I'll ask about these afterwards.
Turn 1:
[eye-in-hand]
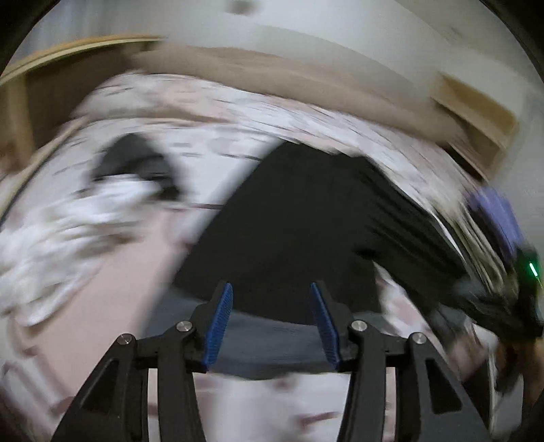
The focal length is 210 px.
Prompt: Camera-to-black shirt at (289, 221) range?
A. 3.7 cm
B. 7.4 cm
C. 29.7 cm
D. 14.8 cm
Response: C

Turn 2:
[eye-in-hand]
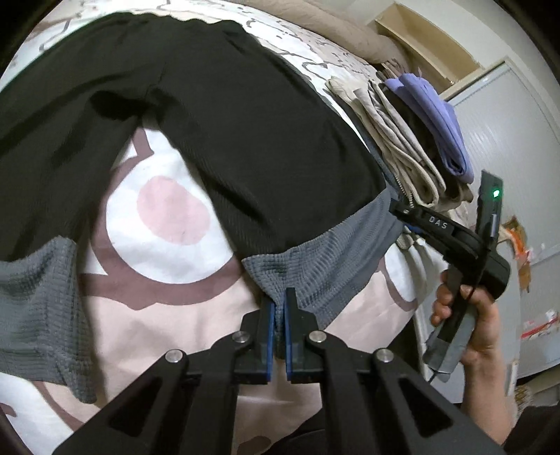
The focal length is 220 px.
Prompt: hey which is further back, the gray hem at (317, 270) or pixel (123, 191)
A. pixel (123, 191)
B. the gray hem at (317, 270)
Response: B

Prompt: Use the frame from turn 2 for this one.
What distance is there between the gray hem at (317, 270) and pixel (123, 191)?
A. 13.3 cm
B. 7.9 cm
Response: A

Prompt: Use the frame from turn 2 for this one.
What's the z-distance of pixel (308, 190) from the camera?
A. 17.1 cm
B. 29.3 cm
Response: A

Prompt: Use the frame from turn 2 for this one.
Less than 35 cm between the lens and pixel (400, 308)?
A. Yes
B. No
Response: A

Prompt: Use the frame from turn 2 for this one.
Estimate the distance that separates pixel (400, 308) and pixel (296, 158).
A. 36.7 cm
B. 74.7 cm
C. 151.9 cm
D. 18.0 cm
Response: D

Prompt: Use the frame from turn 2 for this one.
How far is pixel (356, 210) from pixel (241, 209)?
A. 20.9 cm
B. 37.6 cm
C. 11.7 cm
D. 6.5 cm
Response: C

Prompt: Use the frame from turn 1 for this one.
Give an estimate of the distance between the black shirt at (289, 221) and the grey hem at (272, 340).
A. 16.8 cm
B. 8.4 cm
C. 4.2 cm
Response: A

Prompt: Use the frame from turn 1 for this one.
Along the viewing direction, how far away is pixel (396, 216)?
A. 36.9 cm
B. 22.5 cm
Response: A

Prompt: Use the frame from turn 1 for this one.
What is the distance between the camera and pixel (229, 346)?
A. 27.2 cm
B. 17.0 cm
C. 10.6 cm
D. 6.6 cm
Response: B

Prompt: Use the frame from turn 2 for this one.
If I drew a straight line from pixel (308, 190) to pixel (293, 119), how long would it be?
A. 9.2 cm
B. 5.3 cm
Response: A

